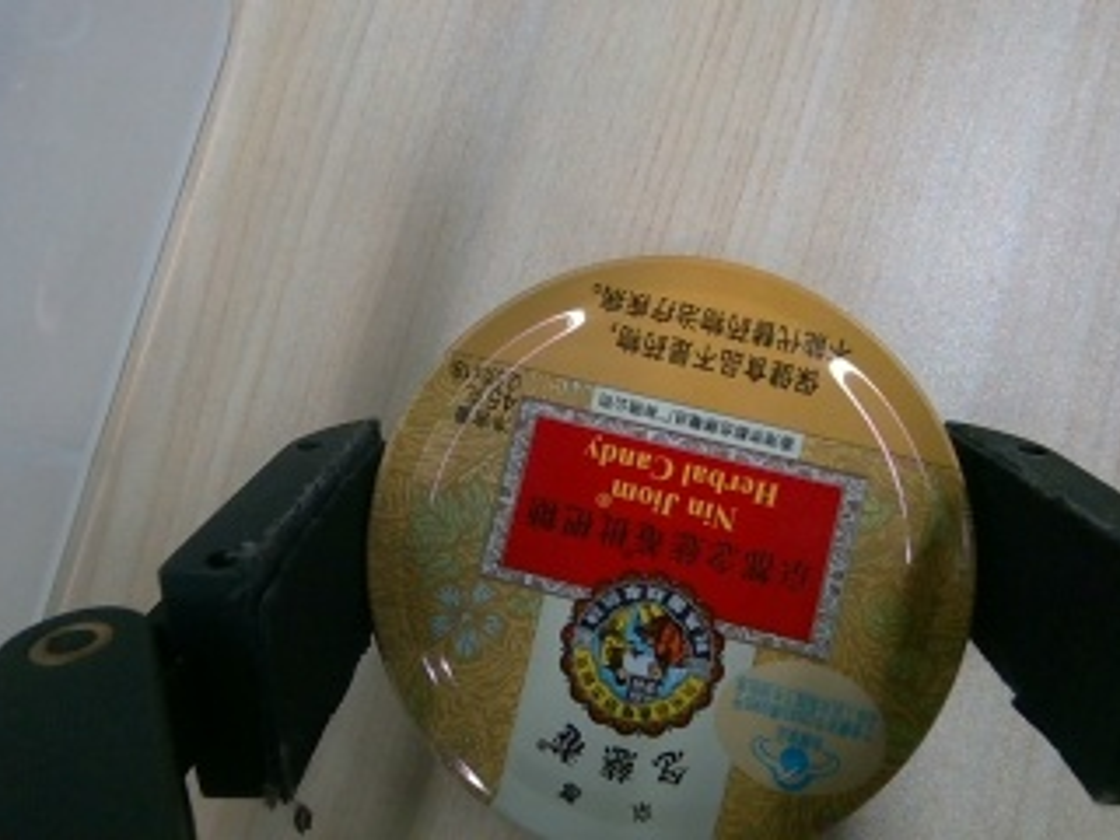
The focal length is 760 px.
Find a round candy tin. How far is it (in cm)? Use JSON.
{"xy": [670, 551], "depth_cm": 8.0}
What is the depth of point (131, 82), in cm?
12.1
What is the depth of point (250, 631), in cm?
6.5
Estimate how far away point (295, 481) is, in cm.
8.0
